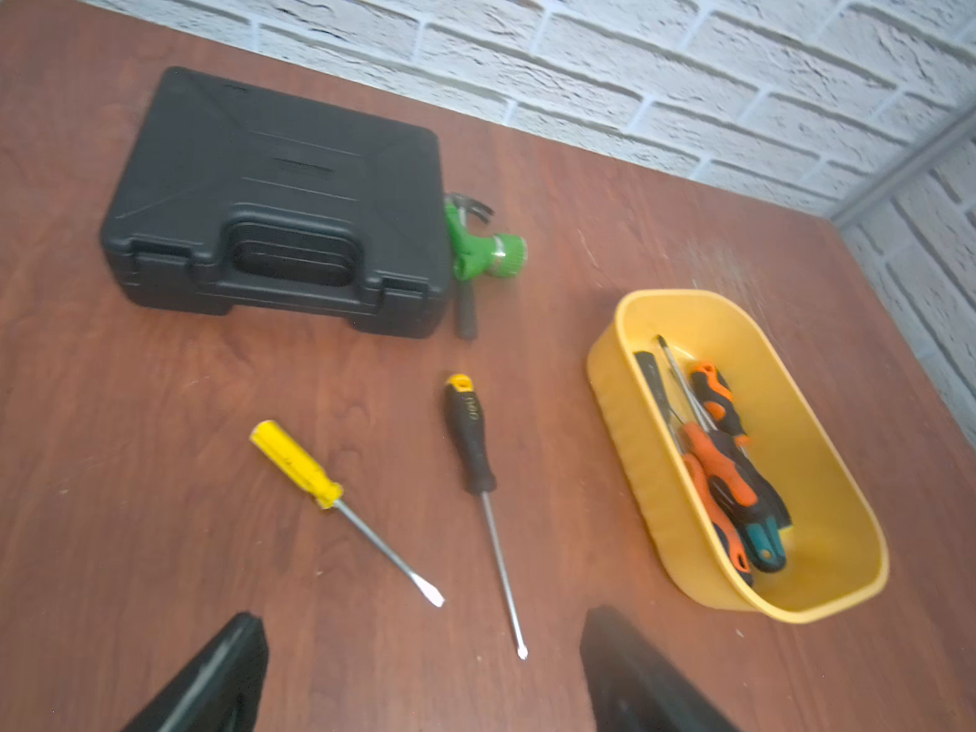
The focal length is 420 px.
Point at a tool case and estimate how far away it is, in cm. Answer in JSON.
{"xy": [279, 195], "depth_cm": 30.8}
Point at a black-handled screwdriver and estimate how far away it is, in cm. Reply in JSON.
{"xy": [472, 439], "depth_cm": 31.1}
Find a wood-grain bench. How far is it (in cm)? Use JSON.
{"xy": [35, 421], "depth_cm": 26.1}
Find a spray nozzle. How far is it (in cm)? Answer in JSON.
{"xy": [476, 249], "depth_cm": 37.1}
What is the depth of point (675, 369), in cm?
40.8
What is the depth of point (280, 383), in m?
0.312
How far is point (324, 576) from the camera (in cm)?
26.5
